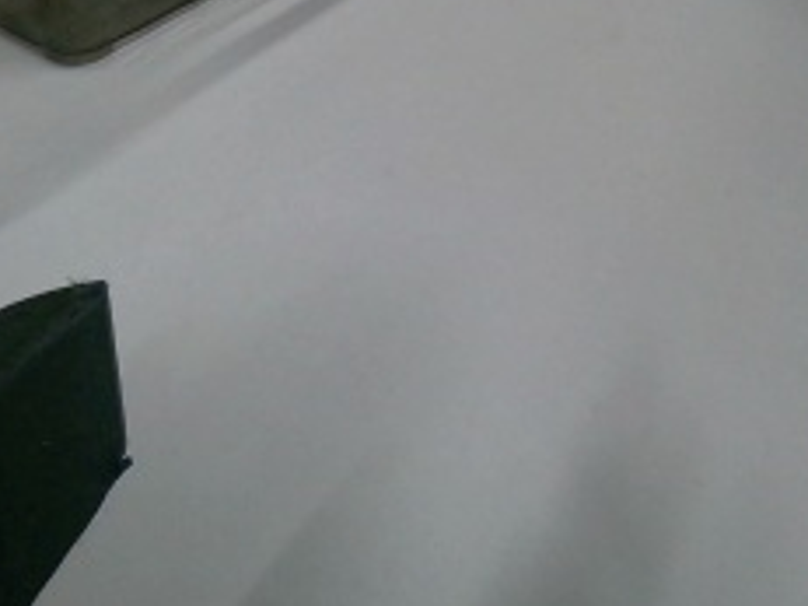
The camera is 13 centimeters above the table.
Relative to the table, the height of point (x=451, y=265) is 0 centimeters.
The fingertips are 5 centimeters off the table.
